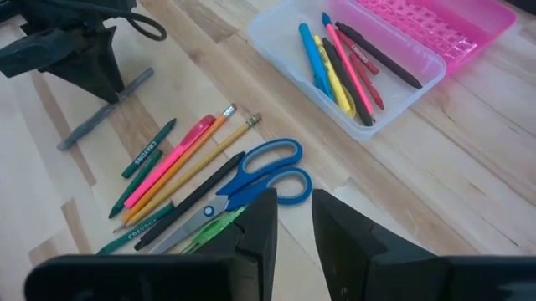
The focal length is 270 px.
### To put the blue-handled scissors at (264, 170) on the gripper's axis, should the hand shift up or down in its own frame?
down

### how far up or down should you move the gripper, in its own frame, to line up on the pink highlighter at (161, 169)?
down: 0.066 m

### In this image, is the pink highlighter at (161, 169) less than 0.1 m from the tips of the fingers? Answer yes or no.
no

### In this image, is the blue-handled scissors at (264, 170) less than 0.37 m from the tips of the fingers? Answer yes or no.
yes

